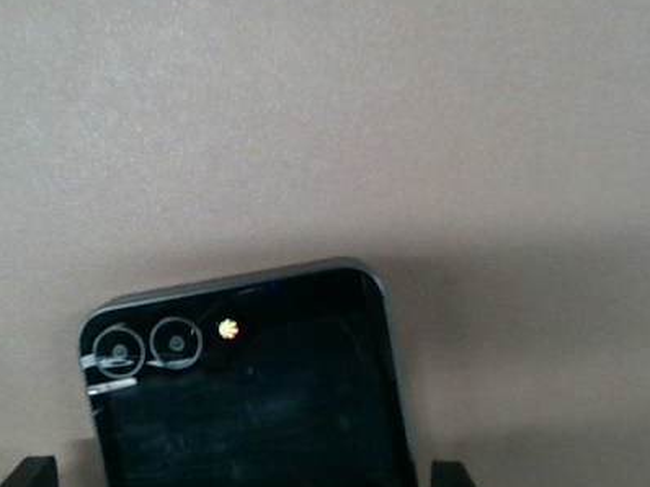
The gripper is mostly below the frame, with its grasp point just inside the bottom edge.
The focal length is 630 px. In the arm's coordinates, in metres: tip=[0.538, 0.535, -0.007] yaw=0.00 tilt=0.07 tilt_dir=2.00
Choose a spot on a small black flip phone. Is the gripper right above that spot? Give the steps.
Small black flip phone: pixel (252, 446)
Where the gripper would land: (250, 476)
Gap right in the image ≈ 0.002 m
Gap up in the image ≈ 0.016 m
Image right, in the arm's axes = (cos(yaw), sin(yaw)) = (cos(0.00), sin(0.00)) = (1.000, 0.000)
Image up, in the arm's axes = (-sin(yaw), cos(yaw)) = (0.000, 1.000)
Move = gap right × image right + gap up × image up = 0.002 × (1.000, 0.000) + 0.016 × (0.000, 1.000) = (0.002, 0.016) m
New position = tip + move = (0.538, 0.535) + (0.002, 0.016) = (0.540, 0.551) m
Length of the move = √(0.002² + 0.016²) = 0.016 m
Lined up (within 0.02 m)? 0.016 < 0.02, so yes
